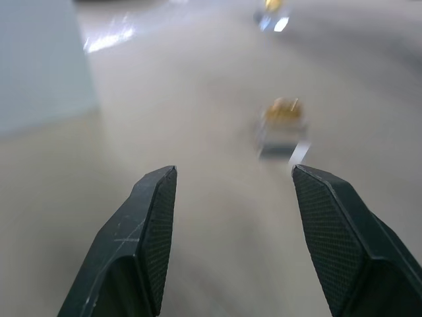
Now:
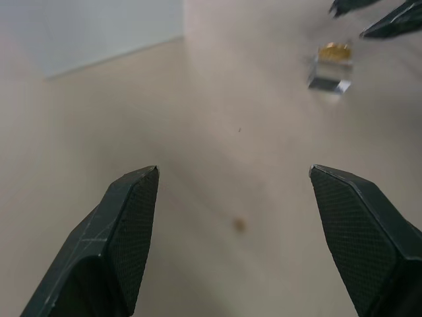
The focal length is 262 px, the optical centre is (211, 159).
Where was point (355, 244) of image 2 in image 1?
on the gripper
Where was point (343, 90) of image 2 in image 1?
[301, 156]
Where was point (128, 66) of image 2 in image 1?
out of view
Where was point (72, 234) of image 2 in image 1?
on the gripper
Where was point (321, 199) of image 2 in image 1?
on the gripper
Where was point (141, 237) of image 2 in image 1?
on the gripper
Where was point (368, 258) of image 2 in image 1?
on the gripper
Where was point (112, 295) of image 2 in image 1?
on the gripper
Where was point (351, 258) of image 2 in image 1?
on the gripper
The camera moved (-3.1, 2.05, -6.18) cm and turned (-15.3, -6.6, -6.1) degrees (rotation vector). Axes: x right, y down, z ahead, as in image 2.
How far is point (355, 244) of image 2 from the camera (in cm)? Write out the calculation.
Same point in image 1: it moves with the camera, so can't triangulate
Depth ≈ 7.1 cm
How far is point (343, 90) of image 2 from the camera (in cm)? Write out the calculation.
Same point in image 1: (301, 156)
Lens distortion: small
With the camera's turn undone = (301, 156) rotated by (15.3, 6.6, 6.1) degrees = (344, 95)
Parallax in y = 95 - 90 = 5 px, too small to triangulate
Depth ≈ 21.9 cm
